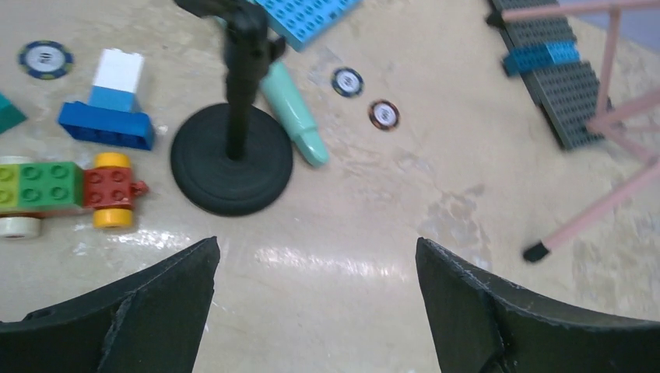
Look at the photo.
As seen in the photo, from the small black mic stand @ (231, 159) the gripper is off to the right.
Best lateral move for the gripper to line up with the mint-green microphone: left.
